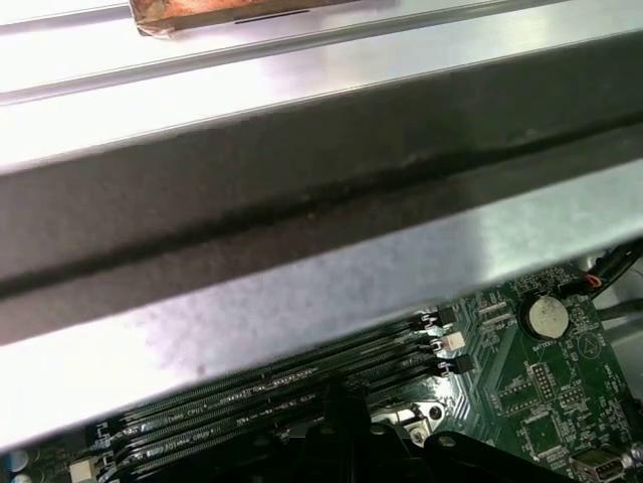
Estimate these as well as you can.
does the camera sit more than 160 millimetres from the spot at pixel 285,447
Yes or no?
no

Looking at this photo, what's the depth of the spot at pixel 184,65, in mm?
approx. 217 millimetres

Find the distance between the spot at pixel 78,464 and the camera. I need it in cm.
approx. 14.1 centimetres

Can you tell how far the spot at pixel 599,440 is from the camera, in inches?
approx. 7.2 inches

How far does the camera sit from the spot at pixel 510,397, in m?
approx. 0.183 metres

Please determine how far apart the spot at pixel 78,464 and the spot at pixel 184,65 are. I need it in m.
approx. 0.193 metres

